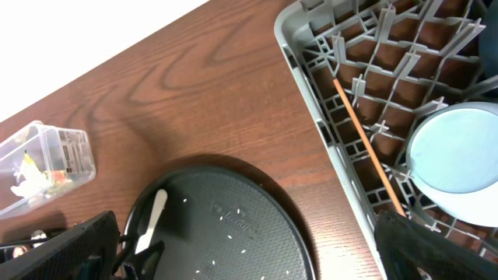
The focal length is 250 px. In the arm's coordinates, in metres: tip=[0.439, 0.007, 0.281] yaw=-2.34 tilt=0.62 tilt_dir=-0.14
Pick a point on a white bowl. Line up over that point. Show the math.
White bowl: at (452, 151)
Where the gripper would land: (324, 174)
Offset right in the image ≈ 0.122 m
Offset up in the image ≈ 0.033 m
Image right, in the arm's axes = (cos(yaw), sin(yaw)) = (cos(-2.34), sin(-2.34)) = (-0.696, -0.718)
Image up, in the arm's axes = (-sin(yaw), cos(yaw)) = (0.718, -0.696)
Move = offset right × image right + offset up × image up = 0.122 × (-0.696, -0.718) + 0.033 × (0.718, -0.696) = (-0.061, -0.111) m
Goal = tip + move = (0.439, 0.007) + (-0.061, -0.111) = (0.378, -0.104) m
Length of the move = √((-0.061)² + (-0.111)²) = 0.127 m
Already lined up (within 0.02 m)? 0.127 ≥ 0.02, so no
